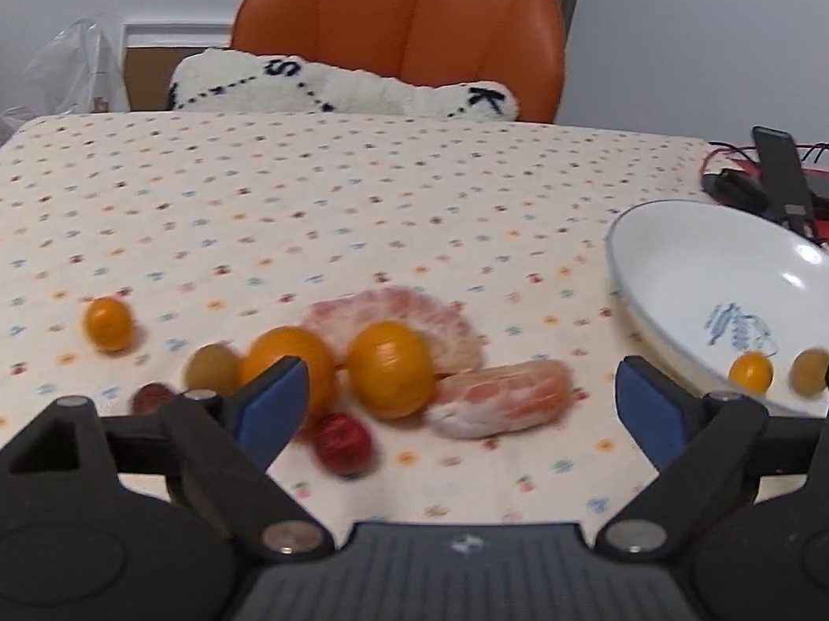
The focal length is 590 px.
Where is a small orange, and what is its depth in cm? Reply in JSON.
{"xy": [386, 359], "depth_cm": 22.8}
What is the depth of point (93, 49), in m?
1.240
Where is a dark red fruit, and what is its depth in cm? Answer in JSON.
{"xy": [343, 441], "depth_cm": 20.6}
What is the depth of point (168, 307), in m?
0.268
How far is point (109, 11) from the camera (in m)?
1.385
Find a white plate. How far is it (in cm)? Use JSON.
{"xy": [715, 284], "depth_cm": 37.0}
